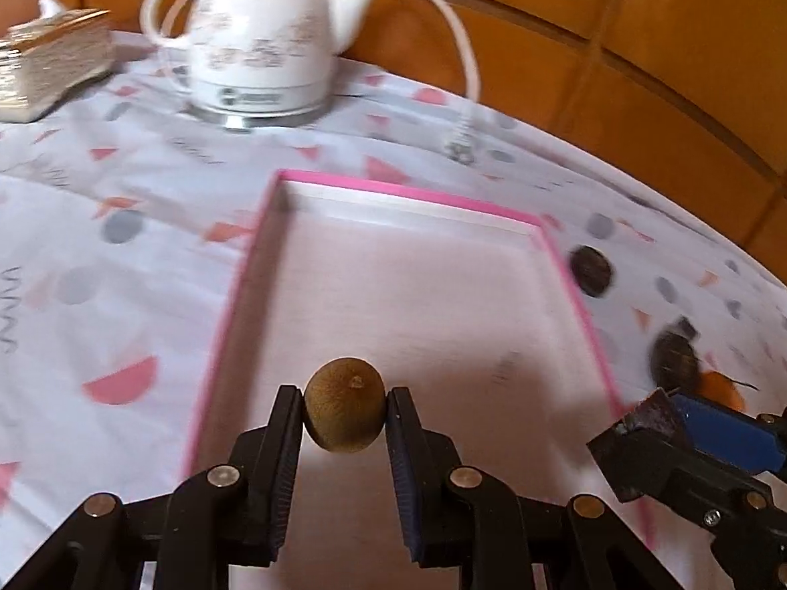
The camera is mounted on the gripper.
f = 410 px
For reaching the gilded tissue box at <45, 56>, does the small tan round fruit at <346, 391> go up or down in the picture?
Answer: up
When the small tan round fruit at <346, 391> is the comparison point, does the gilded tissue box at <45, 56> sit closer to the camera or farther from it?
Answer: farther
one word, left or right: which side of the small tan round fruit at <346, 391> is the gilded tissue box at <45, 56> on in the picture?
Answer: left
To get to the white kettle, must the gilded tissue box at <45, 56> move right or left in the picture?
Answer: right
